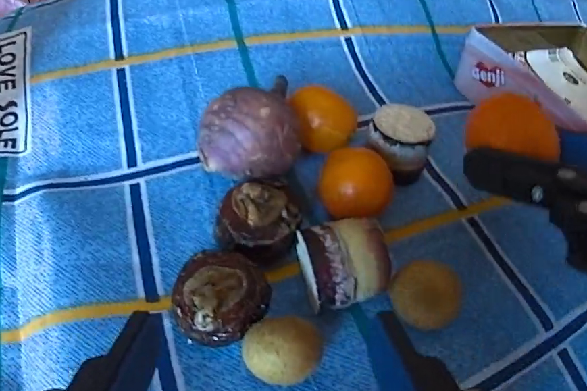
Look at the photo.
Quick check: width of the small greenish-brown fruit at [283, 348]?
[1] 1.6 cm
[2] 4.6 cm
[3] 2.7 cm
3
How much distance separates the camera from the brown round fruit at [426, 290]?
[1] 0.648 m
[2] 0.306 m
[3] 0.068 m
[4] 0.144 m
4
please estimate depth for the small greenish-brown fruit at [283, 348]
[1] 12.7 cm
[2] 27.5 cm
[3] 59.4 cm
1
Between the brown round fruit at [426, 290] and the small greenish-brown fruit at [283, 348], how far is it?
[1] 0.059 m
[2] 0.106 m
1
